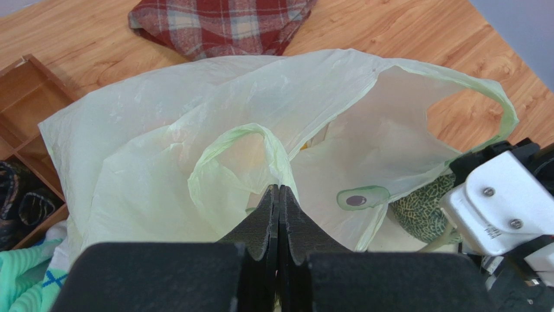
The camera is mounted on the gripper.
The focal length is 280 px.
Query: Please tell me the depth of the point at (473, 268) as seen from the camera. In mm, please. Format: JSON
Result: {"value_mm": 33}
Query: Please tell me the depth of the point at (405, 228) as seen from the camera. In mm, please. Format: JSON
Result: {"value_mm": 372}
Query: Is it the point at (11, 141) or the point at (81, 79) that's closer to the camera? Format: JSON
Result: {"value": "point at (11, 141)"}
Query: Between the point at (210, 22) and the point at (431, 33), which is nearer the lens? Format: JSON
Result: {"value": "point at (210, 22)"}
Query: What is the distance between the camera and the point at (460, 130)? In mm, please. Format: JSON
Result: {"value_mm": 500}
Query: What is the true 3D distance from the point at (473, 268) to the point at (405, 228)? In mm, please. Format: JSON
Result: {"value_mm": 376}
